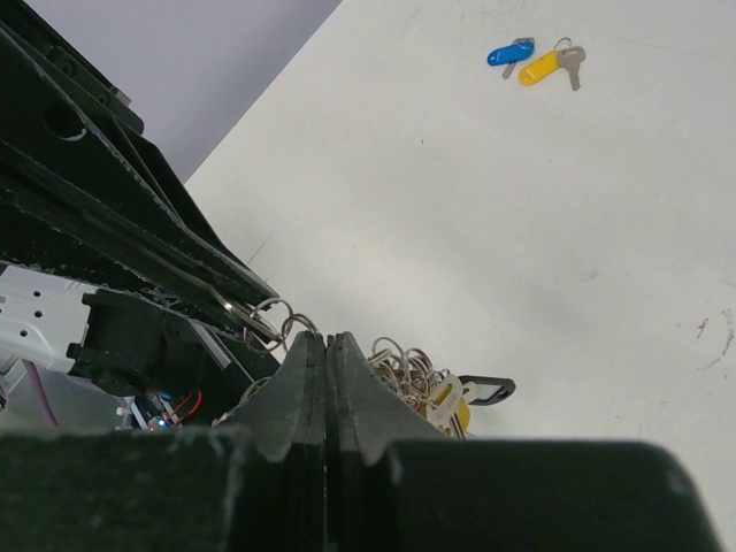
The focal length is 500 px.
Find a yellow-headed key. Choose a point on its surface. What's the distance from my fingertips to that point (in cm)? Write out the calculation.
Where the fingertips would meet: pixel (327, 339), depth ≈ 14.9 cm
Yellow-headed key: pixel (543, 66), depth ≈ 49.4 cm
Ahead = object depth - fingertip depth = 49.4 - 14.9 = 34.5 cm
Right of the fingertips ≈ 21.3 cm
Down from the fingertips ≈ -23.2 cm
Straight-line distance = sqrt(ahead^2 + right^2 + down^2) = sqrt(34.5^2 + 21.3^2 + (-23.2)^2) = 46.7 cm
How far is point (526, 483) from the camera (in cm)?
3.1
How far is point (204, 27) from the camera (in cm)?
66.7
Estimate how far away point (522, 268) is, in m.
0.418
